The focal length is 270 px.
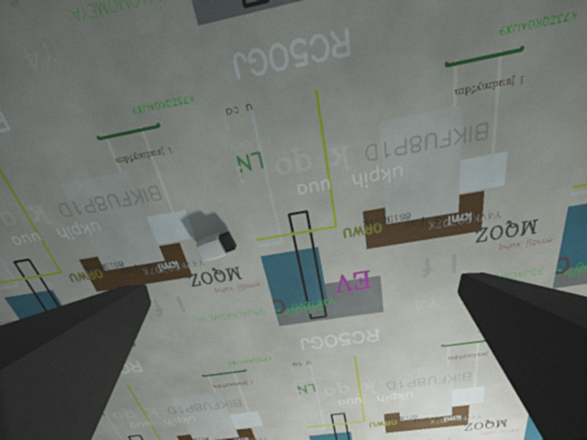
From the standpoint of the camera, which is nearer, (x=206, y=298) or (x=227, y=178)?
(x=227, y=178)

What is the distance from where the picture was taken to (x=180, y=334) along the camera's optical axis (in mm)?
248

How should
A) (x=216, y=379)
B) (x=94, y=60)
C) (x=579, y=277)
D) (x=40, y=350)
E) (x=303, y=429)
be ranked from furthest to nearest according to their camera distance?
(x=303, y=429), (x=216, y=379), (x=579, y=277), (x=94, y=60), (x=40, y=350)

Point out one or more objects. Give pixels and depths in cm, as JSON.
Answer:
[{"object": "plug", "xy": [215, 246], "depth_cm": 20.0}]

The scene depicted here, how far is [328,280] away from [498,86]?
173mm

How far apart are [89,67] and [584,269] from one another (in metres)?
0.38

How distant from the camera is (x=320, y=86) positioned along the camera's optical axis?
17.0 centimetres

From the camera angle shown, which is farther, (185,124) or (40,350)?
(185,124)

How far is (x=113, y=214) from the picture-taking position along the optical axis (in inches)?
8.07

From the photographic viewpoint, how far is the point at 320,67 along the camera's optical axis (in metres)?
0.17

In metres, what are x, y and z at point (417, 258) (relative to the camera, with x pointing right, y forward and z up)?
(0.097, 0.214, -0.030)

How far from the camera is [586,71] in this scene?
0.540 ft

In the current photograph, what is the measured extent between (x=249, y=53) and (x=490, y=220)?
202mm

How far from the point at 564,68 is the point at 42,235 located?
1.232 ft

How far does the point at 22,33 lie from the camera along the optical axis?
16.2cm

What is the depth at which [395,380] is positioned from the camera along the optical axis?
0.27 m

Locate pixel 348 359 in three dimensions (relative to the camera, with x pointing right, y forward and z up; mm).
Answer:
(52, 256, -131)

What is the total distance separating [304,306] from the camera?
234mm
